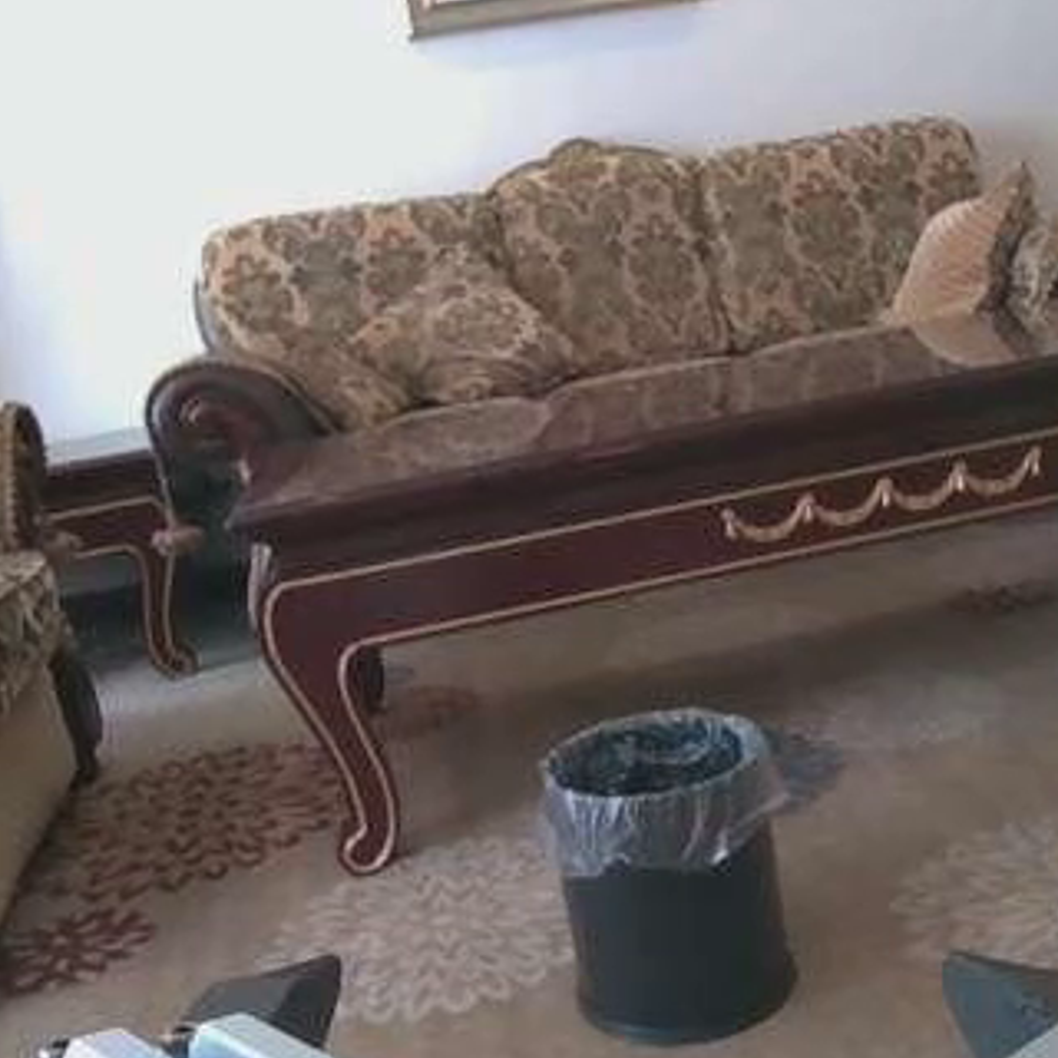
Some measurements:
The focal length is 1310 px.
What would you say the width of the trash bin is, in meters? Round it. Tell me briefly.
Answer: Probably around 0.2 meters.
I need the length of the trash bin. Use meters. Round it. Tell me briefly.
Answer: around 0.3 meters
